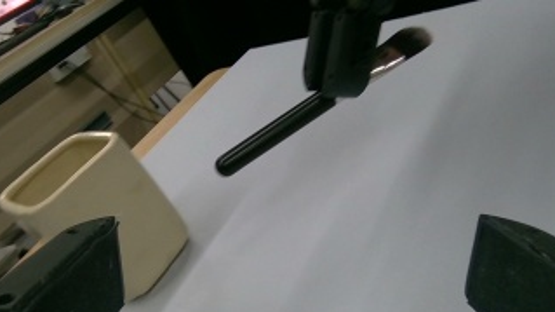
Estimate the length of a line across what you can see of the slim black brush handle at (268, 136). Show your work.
Actual size ≈ 7.0 cm
Endpoints: (217, 171), (326, 98)
Apparent size = √((326 - 217)² + (171 - 98)²) = 131 px
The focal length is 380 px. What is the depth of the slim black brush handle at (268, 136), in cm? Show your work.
Distance from the camera = focal length · actual size / apparent size = 380 · 7.0 / 131 = 20.3 cm
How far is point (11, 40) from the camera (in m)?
1.503
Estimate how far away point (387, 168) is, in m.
0.282
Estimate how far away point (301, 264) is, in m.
0.252
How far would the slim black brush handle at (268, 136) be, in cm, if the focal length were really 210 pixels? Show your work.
Distance from the camera = focal length · actual size / apparent size = 210 · 7.0 / 131 = 11.2 cm
